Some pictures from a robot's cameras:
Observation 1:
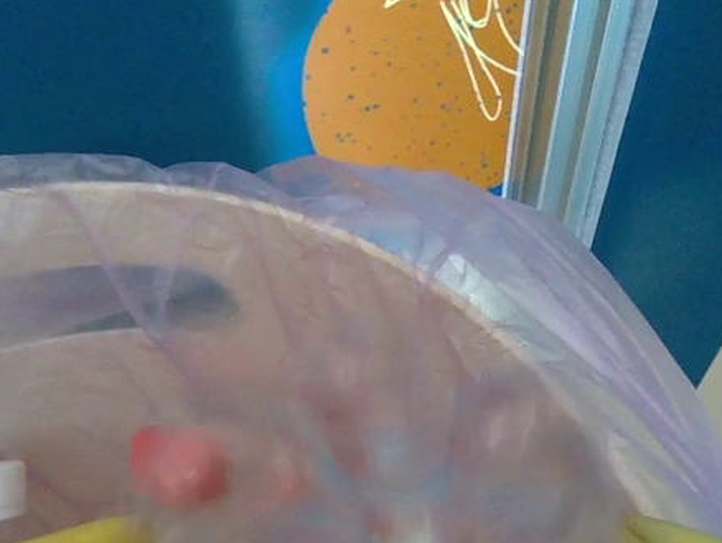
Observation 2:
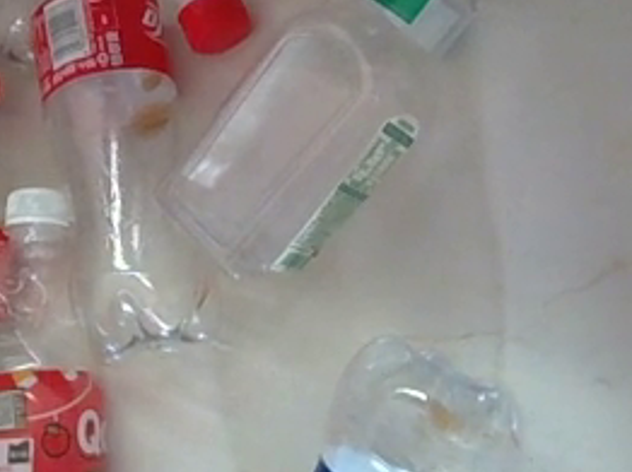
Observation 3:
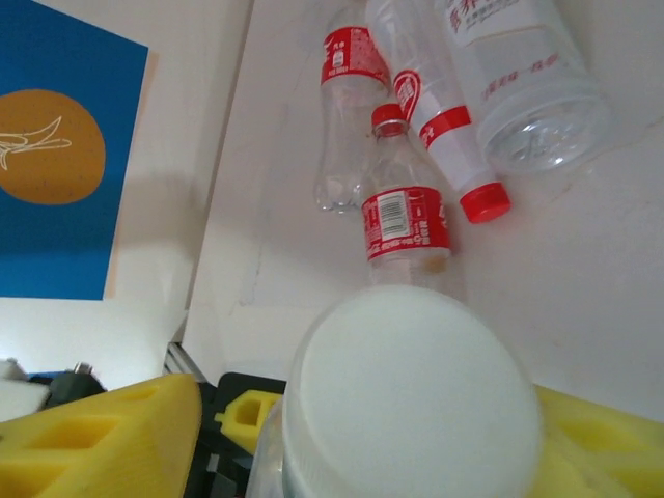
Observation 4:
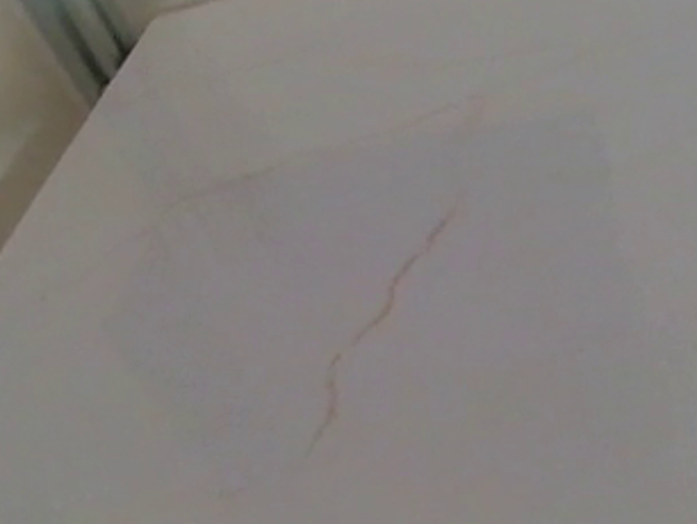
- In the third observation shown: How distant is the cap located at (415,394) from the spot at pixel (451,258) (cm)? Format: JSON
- {"value_cm": 26.2}
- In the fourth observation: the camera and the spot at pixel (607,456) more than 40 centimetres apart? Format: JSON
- {"value": false}
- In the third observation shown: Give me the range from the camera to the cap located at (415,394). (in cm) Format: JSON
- {"value_cm": 6.5}
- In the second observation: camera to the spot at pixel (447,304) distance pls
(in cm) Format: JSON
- {"value_cm": 37.3}
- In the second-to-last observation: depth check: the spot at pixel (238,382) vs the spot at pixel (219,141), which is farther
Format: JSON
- {"value": "spot at pixel (219,141)"}
